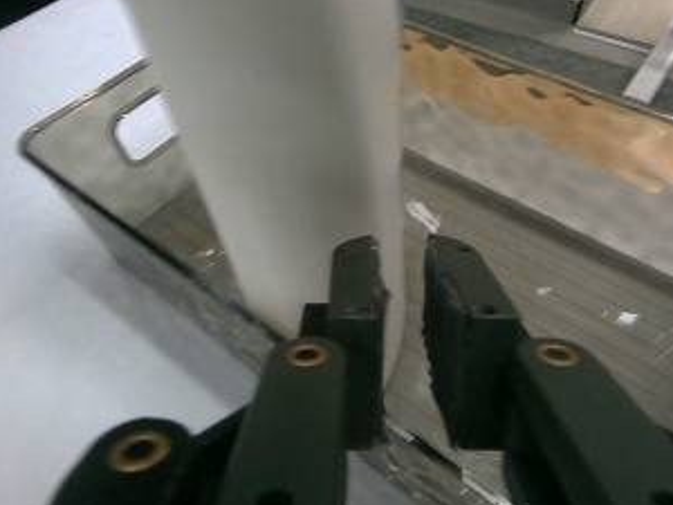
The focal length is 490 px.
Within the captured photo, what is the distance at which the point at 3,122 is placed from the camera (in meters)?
0.327

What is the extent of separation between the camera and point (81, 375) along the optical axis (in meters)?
0.217

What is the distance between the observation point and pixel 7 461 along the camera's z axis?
199 millimetres

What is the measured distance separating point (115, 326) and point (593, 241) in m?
0.230

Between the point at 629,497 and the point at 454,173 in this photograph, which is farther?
the point at 454,173

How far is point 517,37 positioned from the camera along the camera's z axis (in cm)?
140.3

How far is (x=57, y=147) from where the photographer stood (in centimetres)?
20.6

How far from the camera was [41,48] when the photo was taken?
0.378m

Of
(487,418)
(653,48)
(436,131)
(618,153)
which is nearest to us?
(487,418)

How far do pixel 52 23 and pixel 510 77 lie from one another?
1.230ft

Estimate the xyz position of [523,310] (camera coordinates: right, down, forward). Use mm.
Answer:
(84, 26, 214)

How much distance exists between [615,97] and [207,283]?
16.5 centimetres

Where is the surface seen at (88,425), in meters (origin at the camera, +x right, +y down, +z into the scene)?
(-0.101, 0.071, 0.204)

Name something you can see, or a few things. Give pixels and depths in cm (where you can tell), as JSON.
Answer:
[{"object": "white bottle", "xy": [277, 138]}, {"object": "metal tray", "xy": [602, 259], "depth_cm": 22.4}]

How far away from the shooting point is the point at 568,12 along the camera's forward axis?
1.382 m

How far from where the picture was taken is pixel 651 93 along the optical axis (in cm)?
116.7

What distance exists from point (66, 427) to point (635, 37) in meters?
1.621

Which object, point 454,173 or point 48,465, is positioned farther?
point 454,173
